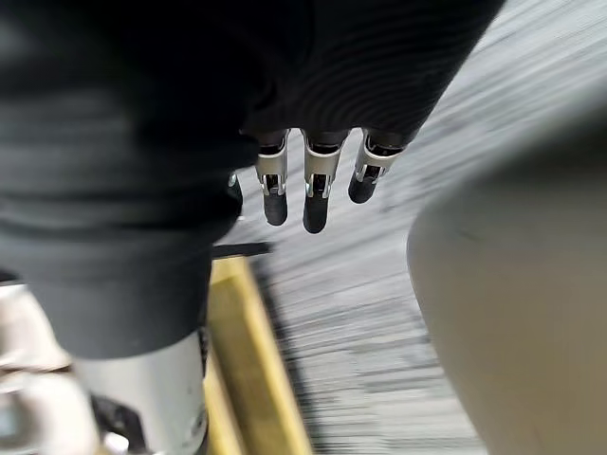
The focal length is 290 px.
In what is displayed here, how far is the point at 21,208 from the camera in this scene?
0.042m

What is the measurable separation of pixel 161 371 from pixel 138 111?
0.171 ft

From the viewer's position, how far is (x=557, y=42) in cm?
39.4

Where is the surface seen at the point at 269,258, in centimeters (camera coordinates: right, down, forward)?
(-6.1, 4.2, 68.4)

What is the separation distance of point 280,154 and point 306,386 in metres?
0.658

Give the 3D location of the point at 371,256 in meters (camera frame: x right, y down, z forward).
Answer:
(0.150, 0.030, 0.562)

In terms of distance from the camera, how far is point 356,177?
0.150 meters

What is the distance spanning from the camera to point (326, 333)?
0.625 meters

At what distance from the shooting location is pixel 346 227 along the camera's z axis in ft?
1.911

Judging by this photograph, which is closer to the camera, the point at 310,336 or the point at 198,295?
the point at 198,295

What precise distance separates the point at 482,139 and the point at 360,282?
323 mm

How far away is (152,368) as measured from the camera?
0.198 feet

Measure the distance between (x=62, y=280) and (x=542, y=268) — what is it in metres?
0.342

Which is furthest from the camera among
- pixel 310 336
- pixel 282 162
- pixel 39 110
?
pixel 310 336

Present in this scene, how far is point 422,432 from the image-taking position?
1.770 feet

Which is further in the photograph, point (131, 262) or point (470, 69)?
point (470, 69)

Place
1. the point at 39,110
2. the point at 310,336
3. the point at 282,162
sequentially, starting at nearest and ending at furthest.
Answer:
the point at 39,110 → the point at 282,162 → the point at 310,336

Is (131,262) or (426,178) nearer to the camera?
(131,262)

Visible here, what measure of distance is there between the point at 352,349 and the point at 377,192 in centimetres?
32.7

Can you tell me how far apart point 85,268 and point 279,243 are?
0.618 metres

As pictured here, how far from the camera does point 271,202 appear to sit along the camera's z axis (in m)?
0.154

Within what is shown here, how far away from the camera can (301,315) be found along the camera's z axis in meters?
0.653

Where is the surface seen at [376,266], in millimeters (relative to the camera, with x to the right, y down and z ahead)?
(159, 51, 559)
